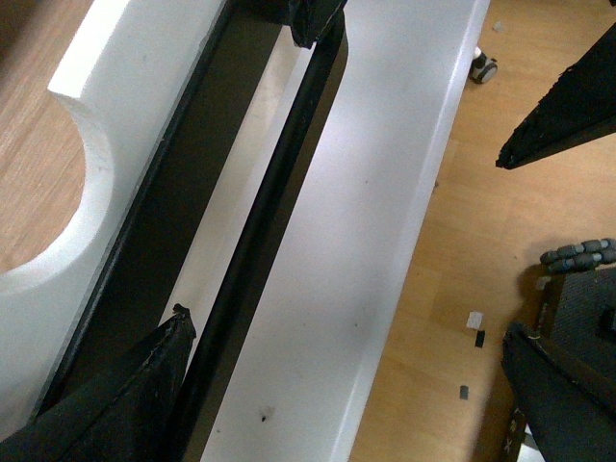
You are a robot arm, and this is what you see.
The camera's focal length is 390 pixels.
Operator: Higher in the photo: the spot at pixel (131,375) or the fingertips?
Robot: the fingertips
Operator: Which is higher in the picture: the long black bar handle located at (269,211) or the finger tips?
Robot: the long black bar handle located at (269,211)
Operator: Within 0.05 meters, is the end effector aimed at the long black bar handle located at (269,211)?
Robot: yes
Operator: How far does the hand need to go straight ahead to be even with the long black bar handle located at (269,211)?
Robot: 0.5 inches
